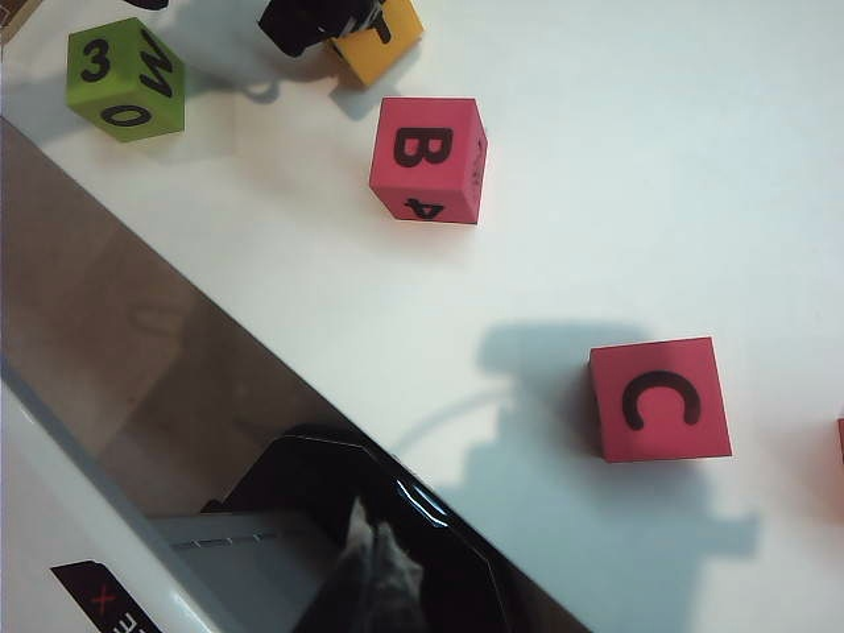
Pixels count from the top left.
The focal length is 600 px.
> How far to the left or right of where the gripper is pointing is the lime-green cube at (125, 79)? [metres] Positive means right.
-0.181
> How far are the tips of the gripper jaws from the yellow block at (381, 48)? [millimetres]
332
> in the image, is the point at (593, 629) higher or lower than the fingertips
lower
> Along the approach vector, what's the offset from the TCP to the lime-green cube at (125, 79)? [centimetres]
31.8
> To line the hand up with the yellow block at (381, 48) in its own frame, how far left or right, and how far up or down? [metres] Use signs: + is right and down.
[-0.027, -0.029]
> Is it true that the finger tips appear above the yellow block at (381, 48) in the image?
no
